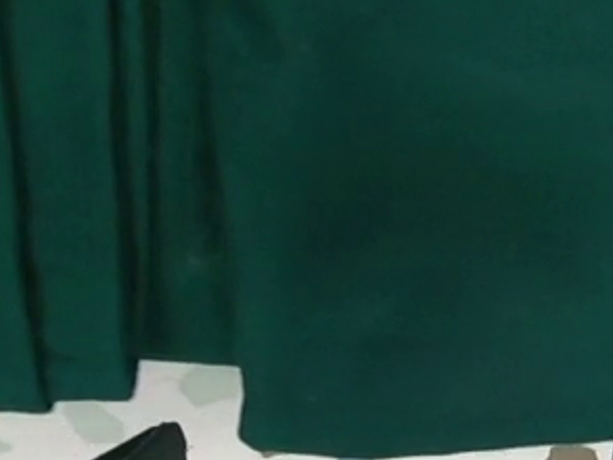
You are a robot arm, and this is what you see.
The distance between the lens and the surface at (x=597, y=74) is 7.3 in.
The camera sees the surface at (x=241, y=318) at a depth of 8.0 in.
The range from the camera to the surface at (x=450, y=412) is 8.2 in.
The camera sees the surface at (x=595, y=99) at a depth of 7.3 in.
